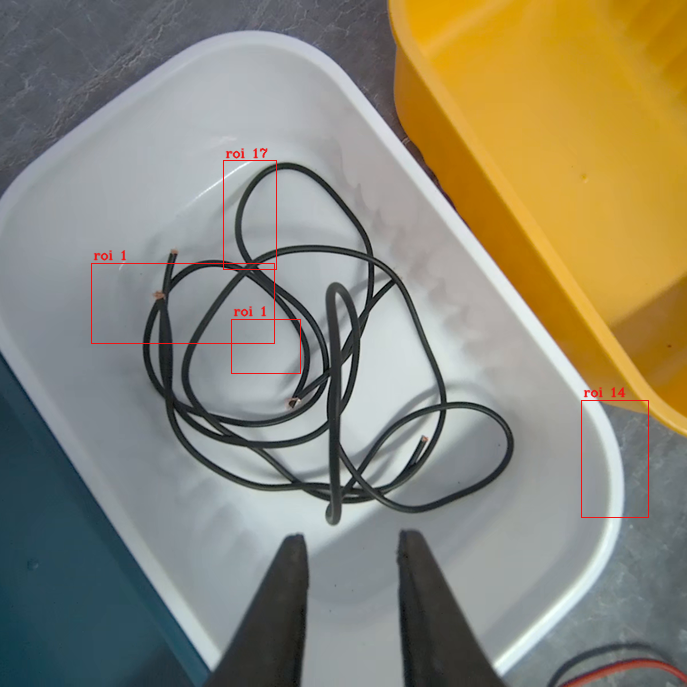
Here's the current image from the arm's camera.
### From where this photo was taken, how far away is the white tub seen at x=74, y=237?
Around 6.8 inches.

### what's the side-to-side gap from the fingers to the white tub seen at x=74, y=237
Left 4.7 inches.

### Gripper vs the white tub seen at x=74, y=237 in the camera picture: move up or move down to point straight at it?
Up.

